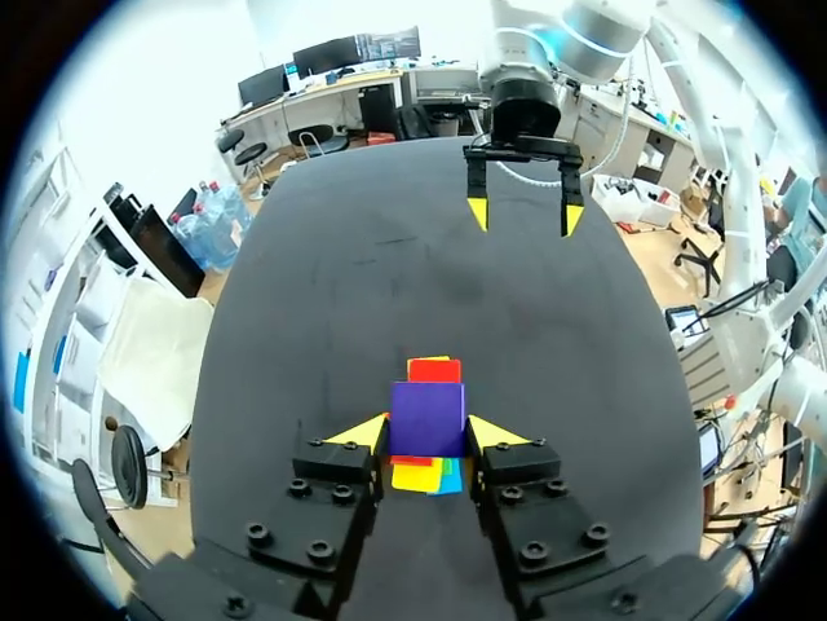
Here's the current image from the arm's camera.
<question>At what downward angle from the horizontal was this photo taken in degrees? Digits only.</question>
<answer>58</answer>
